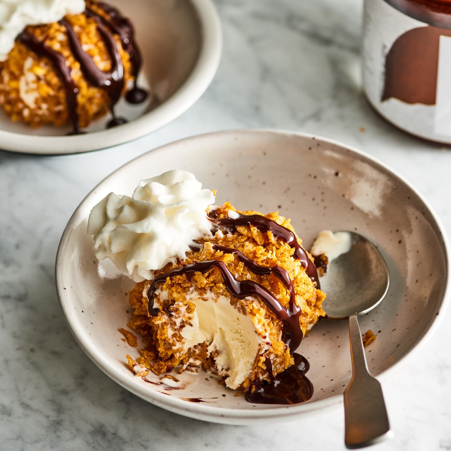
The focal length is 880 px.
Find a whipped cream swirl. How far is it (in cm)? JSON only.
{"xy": [151, 223], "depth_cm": 35.0}
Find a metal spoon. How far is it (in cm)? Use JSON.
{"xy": [350, 302], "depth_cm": 37.9}
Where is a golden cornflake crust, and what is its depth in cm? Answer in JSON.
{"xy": [212, 282], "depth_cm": 34.7}
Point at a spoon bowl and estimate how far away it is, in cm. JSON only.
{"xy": [355, 279], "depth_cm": 38.8}
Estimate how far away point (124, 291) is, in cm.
38.8
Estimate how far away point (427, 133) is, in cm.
46.0
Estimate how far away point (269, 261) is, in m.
0.353
